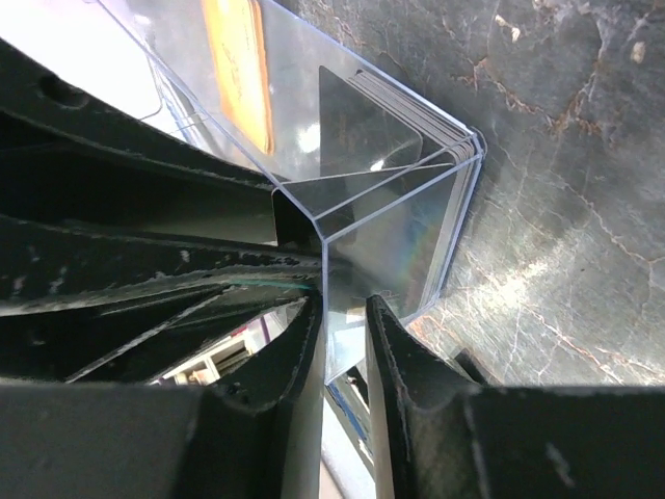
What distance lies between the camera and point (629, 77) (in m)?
0.09

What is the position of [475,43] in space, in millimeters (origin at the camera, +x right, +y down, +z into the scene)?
(40, -58, 123)

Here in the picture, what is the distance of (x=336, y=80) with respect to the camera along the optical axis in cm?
19.7

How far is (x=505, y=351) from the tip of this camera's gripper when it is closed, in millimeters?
68

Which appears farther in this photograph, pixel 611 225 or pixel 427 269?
pixel 427 269

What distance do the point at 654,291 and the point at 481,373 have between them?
0.10m

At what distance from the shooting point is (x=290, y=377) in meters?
0.08

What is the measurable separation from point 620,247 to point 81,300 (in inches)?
4.83

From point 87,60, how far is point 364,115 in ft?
1.84

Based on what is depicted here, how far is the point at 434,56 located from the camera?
14.0 cm

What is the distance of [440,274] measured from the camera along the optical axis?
18.1 cm

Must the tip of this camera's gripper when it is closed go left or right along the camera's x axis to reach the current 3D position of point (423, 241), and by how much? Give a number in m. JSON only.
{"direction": "right", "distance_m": 0.026}

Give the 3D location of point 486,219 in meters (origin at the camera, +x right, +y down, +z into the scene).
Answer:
(0.052, -0.010, 0.149)

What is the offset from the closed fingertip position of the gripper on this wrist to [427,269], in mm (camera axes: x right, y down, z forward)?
(31, -10, 21)

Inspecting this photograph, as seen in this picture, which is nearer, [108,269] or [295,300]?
[108,269]

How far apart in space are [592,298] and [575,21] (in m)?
0.07

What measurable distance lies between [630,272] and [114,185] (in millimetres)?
133

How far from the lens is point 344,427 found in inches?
18.10

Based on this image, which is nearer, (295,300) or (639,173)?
(639,173)

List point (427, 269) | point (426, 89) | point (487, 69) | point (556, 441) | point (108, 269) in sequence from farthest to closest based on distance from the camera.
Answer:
point (427, 269), point (426, 89), point (487, 69), point (108, 269), point (556, 441)

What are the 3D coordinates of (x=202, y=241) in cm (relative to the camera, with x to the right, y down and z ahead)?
(-3.1, -0.2, 11.0)

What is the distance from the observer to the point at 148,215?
0.424 ft

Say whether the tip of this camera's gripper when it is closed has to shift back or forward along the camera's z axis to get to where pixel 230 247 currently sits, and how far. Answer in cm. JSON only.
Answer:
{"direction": "back", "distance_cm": 3.5}

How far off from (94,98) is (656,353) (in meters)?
0.15

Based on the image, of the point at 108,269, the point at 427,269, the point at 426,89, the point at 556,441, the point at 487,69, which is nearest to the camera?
the point at 556,441

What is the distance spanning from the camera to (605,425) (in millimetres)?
31

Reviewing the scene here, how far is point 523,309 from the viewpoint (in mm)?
151
